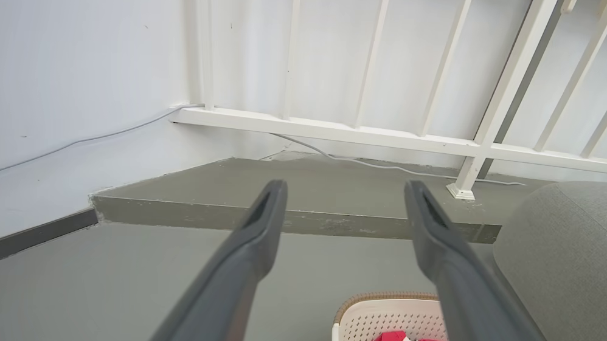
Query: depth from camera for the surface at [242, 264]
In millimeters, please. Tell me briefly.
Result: It's about 79 mm away.
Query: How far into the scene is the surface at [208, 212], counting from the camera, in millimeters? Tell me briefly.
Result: 750 mm from the camera.
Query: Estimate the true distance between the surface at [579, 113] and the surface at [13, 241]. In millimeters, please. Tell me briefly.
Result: I'd say 1537 mm.
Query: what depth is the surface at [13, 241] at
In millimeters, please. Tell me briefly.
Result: Depth: 636 mm.
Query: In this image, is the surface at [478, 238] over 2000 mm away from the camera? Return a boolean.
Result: False
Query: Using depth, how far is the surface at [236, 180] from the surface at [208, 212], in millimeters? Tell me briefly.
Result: My estimate is 132 mm.
